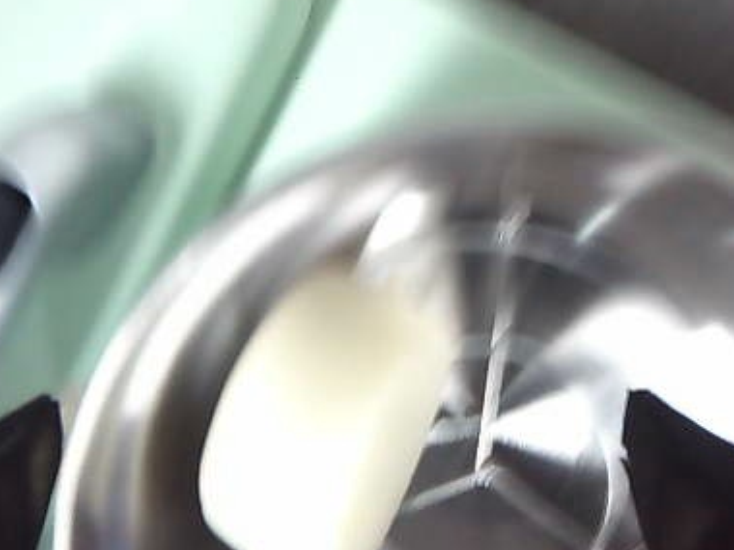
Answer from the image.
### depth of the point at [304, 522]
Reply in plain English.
Maybe 16.7 cm.

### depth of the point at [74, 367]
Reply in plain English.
Maybe 20.0 cm.

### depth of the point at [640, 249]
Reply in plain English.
Maybe 16.2 cm.

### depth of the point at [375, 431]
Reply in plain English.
Maybe 15.9 cm.

